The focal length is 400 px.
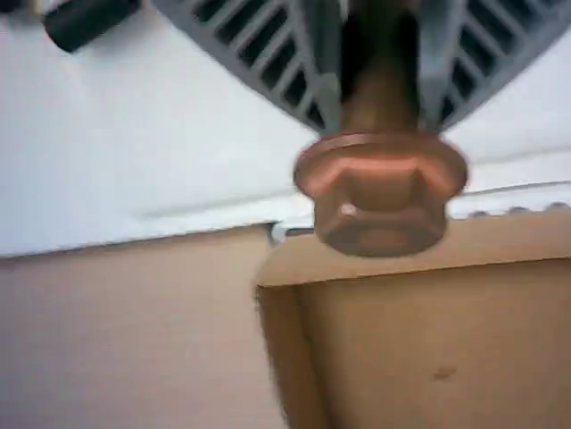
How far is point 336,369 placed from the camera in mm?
301

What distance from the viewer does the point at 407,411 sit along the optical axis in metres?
0.300

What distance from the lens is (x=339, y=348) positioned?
302 mm

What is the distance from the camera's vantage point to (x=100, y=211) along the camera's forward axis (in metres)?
0.299

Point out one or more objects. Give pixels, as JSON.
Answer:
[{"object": "copper bolt", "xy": [378, 192]}, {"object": "cardboard box", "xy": [429, 340]}]
